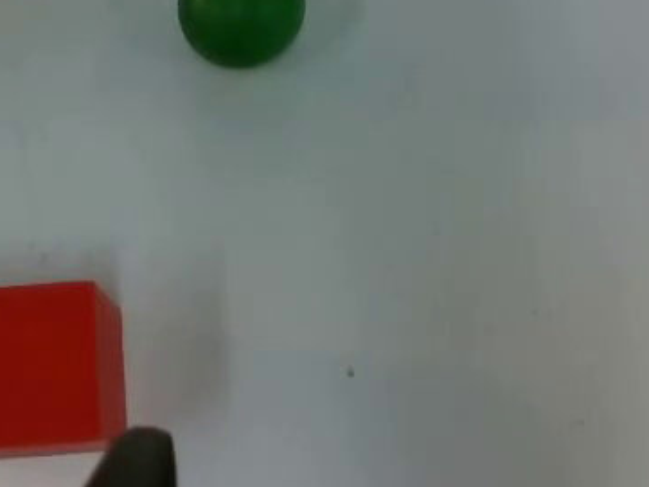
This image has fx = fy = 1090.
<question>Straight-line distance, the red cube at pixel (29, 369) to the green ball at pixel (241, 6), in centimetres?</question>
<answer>about 13.6 cm</answer>
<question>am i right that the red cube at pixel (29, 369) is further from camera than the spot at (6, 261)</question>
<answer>nope</answer>
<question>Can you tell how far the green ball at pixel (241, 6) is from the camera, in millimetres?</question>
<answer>about 356 mm</answer>
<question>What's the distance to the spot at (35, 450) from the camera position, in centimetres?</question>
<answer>about 32.5 cm</answer>
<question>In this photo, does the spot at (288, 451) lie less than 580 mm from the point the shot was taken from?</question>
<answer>yep</answer>
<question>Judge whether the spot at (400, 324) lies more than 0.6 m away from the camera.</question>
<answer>nope</answer>
